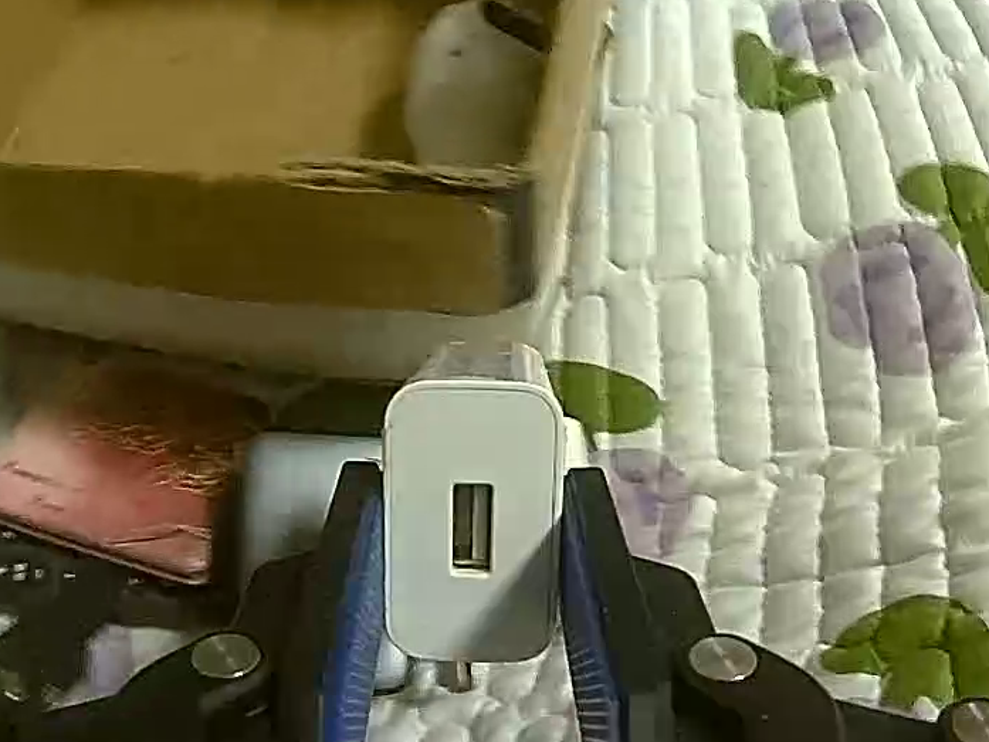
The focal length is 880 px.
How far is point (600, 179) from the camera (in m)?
0.284
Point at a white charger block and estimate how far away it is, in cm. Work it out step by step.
Position in the image: (476, 434)
Edge pixels: (385, 503), (561, 503)
Span in pixels = 561 - 385 = 176 px
True span ~ 2.2 cm
Distance from the camera = focal length * true span / span in pixels = 880 * 2.2 / 176 = 11.0 cm
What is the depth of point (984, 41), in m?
0.259
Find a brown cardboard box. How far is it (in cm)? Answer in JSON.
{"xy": [129, 43], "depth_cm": 34.0}
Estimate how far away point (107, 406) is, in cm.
24.9
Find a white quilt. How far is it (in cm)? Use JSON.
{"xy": [886, 414], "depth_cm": 20.5}
